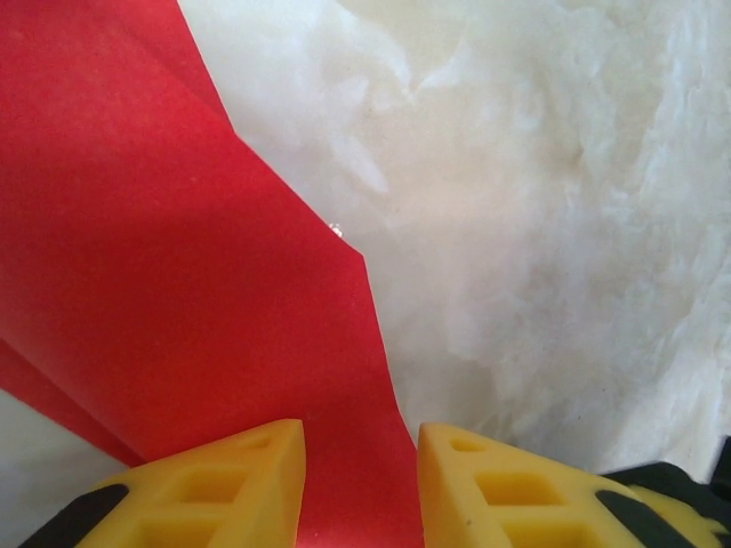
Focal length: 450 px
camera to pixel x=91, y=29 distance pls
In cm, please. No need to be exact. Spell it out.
Seven centimetres
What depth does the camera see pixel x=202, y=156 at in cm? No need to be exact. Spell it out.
Eight centimetres
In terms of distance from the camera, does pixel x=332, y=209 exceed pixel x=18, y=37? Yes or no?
Yes
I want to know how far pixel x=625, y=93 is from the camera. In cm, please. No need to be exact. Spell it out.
Sixteen centimetres
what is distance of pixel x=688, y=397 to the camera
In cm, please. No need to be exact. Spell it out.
Twenty-two centimetres
